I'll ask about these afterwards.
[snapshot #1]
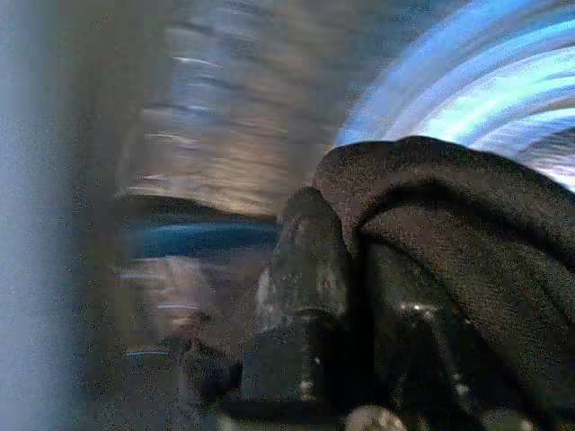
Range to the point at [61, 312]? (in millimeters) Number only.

151

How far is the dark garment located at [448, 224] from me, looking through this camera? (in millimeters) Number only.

63

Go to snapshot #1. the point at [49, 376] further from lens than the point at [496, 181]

yes

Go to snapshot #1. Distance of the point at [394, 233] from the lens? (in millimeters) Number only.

64

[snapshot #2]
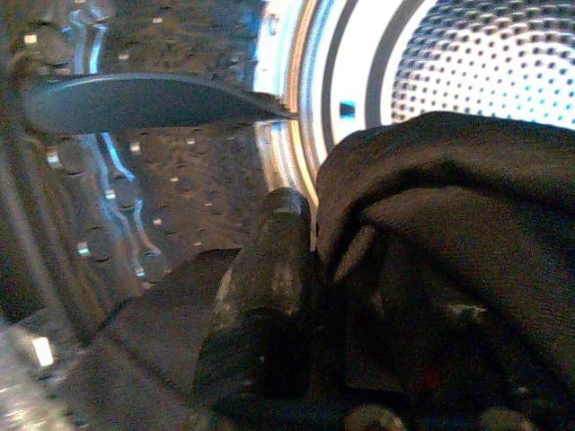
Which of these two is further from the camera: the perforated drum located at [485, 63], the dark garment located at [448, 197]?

perforated drum

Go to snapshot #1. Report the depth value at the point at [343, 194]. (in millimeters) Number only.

73

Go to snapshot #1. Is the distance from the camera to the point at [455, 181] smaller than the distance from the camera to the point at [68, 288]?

yes

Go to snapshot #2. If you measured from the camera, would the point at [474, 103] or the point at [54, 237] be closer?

point at [54, 237]

